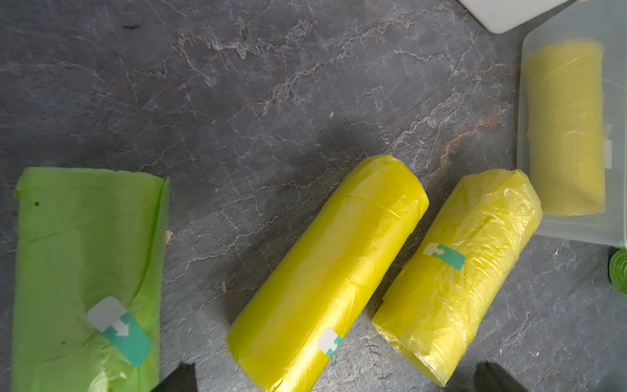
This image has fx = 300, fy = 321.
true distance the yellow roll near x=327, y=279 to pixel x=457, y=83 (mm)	191
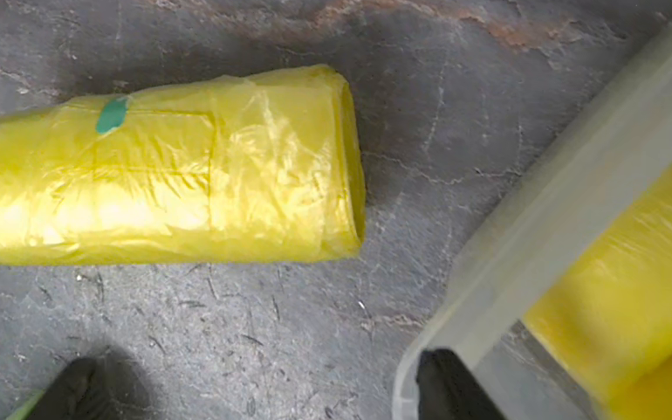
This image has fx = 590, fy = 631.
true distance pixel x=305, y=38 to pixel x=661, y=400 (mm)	146
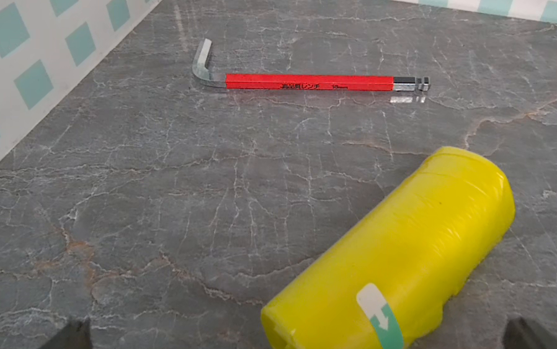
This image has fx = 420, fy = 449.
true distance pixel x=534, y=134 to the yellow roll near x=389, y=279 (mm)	178
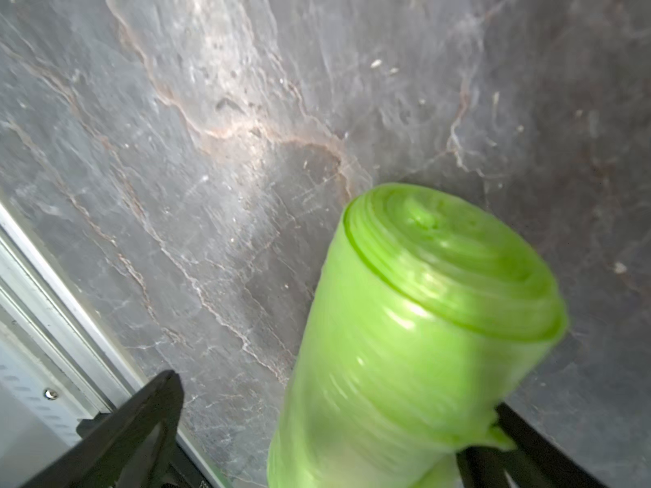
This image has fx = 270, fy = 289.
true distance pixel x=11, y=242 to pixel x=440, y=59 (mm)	194
